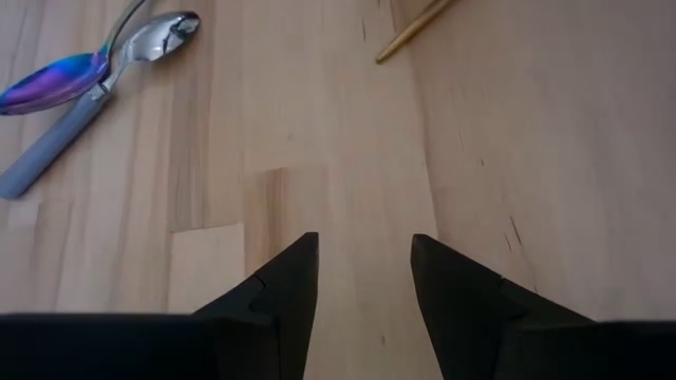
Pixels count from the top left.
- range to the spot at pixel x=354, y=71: 181 mm
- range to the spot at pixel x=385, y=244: 154 mm
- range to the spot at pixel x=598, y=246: 135 mm
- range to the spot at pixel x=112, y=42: 226 mm
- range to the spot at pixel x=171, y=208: 185 mm
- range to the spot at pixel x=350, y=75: 181 mm
